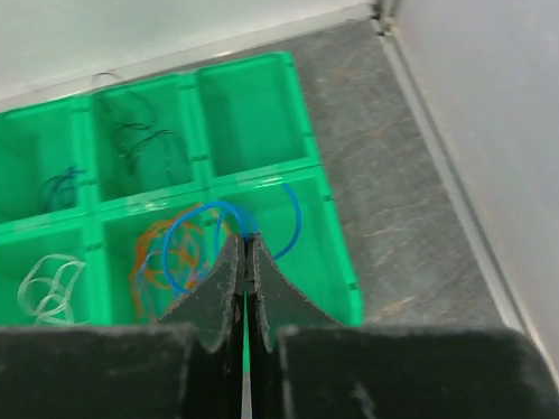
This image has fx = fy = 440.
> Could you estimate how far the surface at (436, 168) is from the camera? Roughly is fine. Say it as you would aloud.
Fifty-three centimetres
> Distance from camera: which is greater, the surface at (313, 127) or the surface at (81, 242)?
The surface at (313, 127)
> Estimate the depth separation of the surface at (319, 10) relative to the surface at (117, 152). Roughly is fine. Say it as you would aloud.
Nine centimetres
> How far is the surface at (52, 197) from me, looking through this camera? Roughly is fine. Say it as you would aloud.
Fifty-two centimetres
